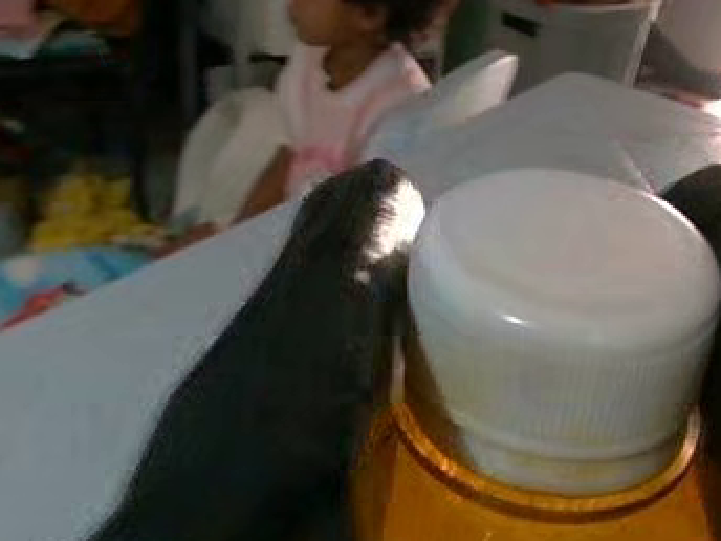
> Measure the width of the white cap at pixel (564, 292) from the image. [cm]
2.5
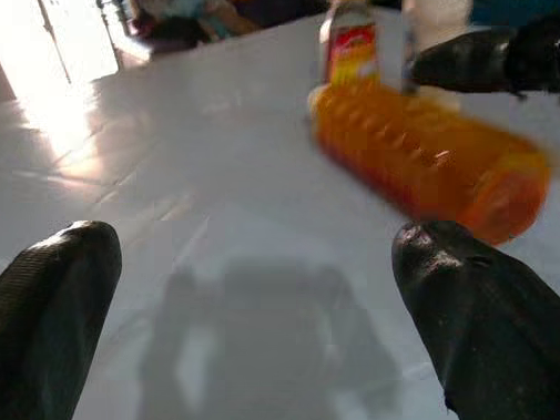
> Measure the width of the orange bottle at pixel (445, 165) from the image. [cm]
6.8
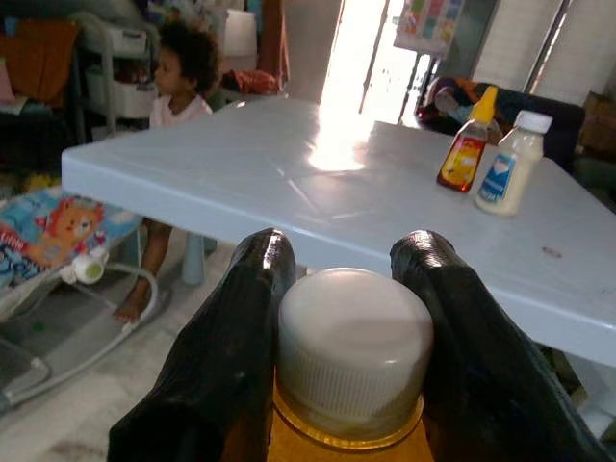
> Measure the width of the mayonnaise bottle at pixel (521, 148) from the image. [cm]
4.5
